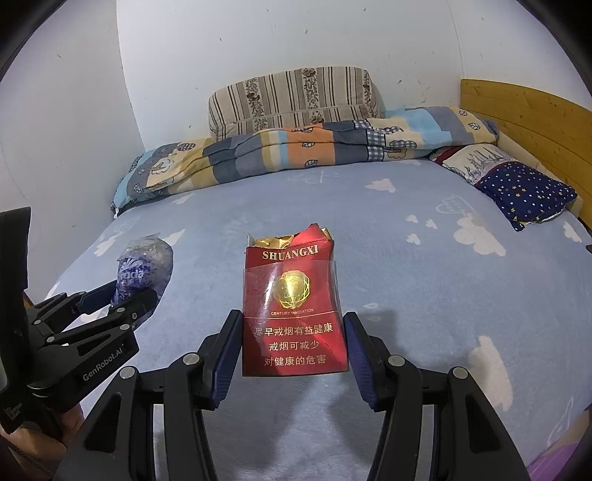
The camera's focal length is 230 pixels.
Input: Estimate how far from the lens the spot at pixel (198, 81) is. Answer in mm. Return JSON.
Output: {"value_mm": 864}
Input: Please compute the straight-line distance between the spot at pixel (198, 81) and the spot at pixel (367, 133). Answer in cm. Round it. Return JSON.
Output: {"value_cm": 92}
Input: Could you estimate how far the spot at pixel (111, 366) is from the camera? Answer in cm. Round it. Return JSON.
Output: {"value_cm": 8}
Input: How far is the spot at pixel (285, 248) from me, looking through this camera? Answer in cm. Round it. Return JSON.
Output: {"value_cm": 13}
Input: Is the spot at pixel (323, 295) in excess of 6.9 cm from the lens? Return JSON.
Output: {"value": true}
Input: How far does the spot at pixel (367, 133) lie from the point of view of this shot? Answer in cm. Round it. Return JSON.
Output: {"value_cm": 69}
